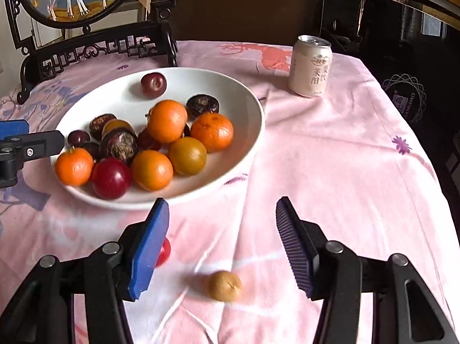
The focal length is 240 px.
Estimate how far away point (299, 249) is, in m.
0.08
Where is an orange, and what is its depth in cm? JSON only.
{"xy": [166, 121], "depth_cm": 20.6}
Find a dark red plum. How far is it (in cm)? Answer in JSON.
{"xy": [153, 84], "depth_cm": 32.0}
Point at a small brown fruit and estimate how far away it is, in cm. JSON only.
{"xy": [224, 285], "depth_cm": 13.5}
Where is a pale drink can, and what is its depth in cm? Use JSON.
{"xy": [310, 65], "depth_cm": 32.0}
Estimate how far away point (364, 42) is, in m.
0.84
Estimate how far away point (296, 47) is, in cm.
32.9
